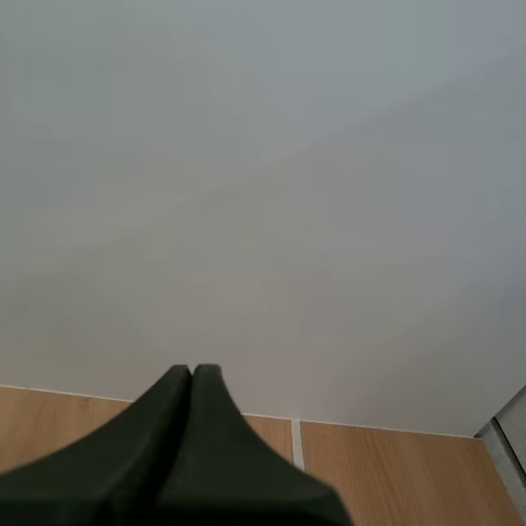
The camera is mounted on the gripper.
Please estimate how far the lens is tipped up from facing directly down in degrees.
approx. 55°

